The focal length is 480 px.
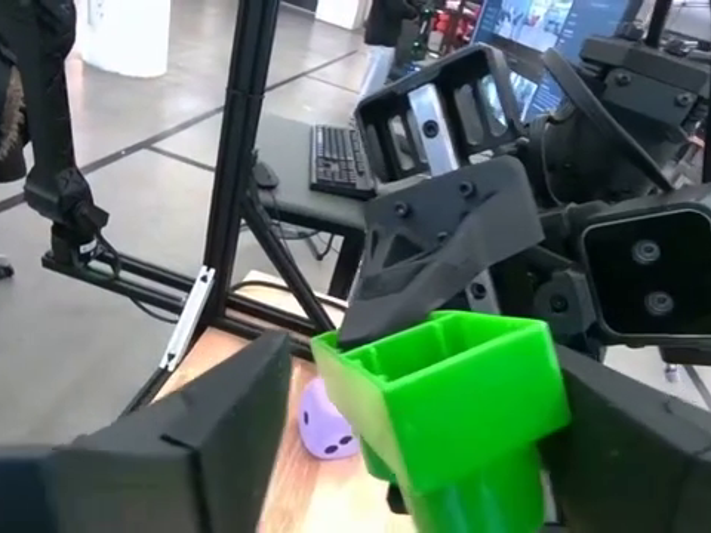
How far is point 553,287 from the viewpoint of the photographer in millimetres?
178

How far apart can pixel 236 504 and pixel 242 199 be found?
59.5 centimetres

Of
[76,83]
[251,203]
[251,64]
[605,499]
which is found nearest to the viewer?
[605,499]

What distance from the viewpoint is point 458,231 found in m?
0.148

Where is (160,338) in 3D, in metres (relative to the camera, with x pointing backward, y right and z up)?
(-1.872, -0.756, -0.279)

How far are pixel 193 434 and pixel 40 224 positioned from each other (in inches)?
102.98

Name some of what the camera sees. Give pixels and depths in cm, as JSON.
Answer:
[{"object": "brick", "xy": [456, 391], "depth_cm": 7.4}]

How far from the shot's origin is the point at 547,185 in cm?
24.2

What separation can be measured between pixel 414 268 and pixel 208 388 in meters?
0.082

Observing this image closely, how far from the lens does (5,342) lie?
1634mm

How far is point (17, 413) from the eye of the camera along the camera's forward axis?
1439 millimetres

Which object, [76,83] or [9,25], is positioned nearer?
[9,25]

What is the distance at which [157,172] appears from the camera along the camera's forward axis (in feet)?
9.631

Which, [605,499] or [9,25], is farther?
[9,25]

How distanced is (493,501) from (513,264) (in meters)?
0.116

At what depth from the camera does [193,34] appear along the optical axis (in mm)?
5557

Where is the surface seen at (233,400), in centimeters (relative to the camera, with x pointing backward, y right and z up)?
(-7.2, -1.8, -2.0)

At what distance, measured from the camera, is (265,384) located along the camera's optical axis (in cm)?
8.5
